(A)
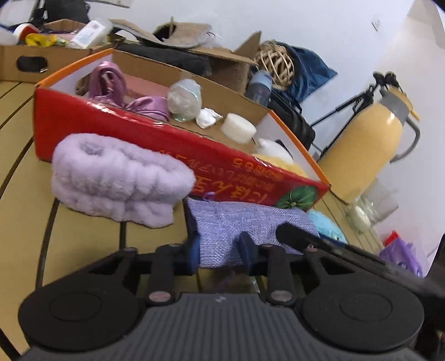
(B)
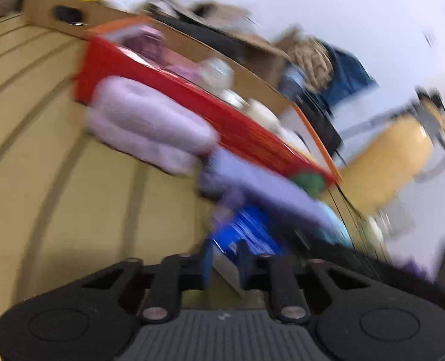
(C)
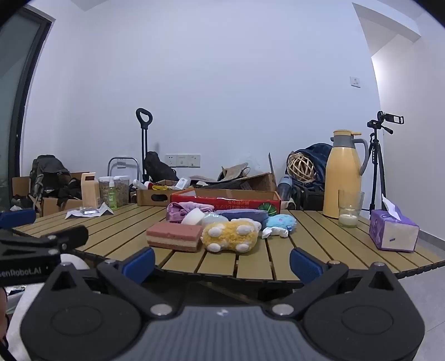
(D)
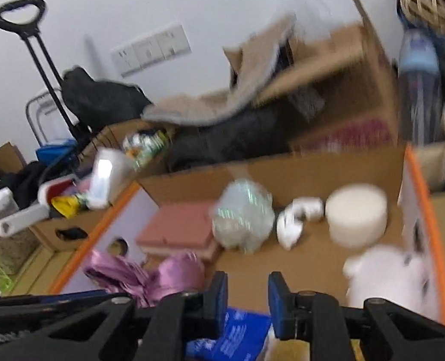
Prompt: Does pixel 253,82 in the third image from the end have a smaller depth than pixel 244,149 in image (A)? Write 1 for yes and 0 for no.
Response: 0

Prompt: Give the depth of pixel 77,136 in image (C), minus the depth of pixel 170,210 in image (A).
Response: 126.9 centimetres

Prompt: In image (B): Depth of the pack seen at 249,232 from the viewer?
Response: 18.6 centimetres

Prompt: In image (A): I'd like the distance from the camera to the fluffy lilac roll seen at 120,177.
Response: 11.3 centimetres

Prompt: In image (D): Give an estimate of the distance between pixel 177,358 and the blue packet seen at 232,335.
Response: 17.3 centimetres

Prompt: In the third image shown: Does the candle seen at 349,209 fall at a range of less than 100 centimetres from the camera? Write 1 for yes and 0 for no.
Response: 1

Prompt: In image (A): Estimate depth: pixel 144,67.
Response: 28.6 centimetres

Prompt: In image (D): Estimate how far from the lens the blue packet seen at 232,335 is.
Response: 21.5 centimetres

